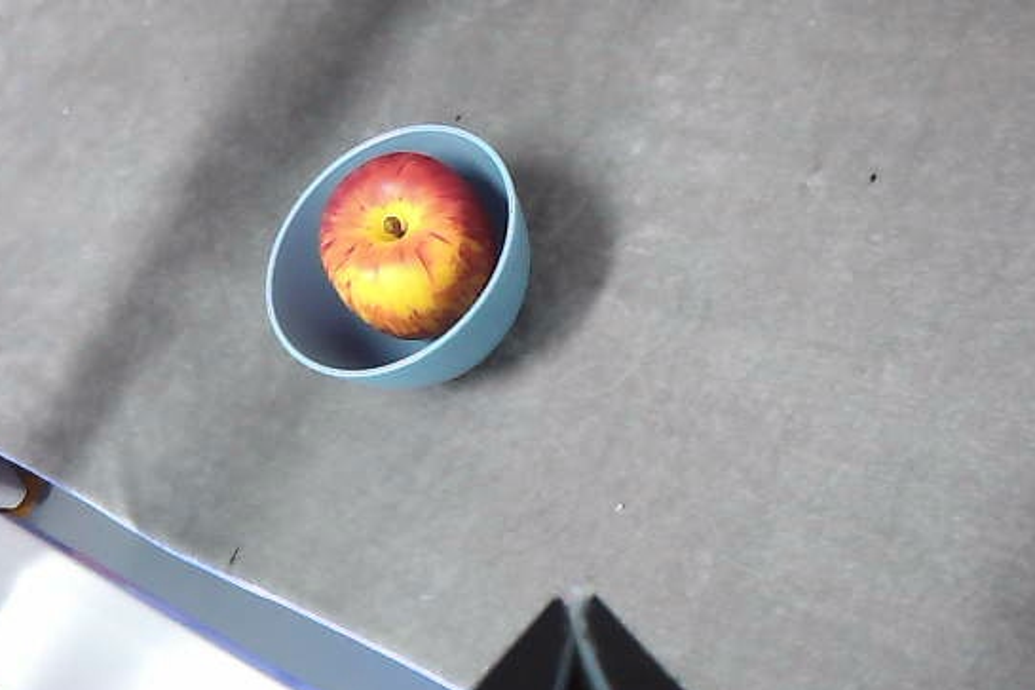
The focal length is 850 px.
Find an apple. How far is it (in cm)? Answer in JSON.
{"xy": [405, 229], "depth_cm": 35.5}
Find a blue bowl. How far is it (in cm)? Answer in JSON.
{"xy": [312, 322], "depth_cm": 37.9}
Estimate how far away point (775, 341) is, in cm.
34.5
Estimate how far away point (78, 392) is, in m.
0.481
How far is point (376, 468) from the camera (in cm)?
39.5
